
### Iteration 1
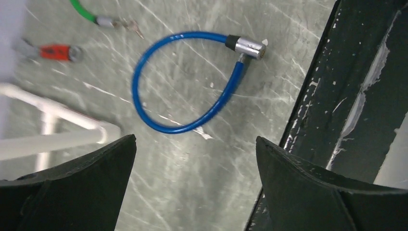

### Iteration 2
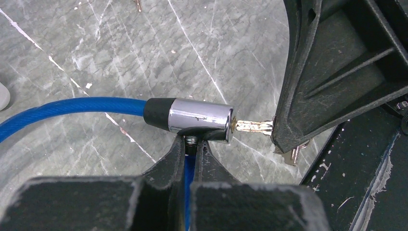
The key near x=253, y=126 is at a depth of 137mm.
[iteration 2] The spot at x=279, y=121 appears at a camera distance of 132mm.
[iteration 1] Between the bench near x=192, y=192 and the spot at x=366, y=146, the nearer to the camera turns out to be the spot at x=366, y=146.
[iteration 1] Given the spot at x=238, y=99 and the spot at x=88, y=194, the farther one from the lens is the spot at x=238, y=99.
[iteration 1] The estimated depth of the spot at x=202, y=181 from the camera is 363mm.
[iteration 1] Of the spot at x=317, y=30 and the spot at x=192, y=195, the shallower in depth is the spot at x=317, y=30.
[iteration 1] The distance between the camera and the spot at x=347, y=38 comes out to 277mm.
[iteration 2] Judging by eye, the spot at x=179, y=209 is 61mm from the camera.
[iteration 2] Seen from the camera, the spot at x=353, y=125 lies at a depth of 275mm.
